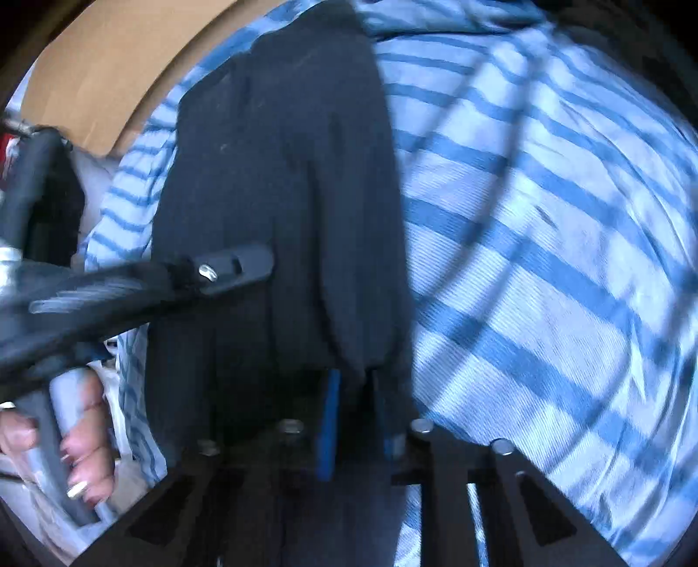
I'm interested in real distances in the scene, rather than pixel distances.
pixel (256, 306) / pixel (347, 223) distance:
0.062m
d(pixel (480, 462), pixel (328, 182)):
0.142m
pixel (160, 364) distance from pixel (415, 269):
0.184m
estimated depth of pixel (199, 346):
0.144m
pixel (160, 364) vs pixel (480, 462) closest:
pixel (480, 462)
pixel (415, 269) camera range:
0.125m
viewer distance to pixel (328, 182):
0.133m
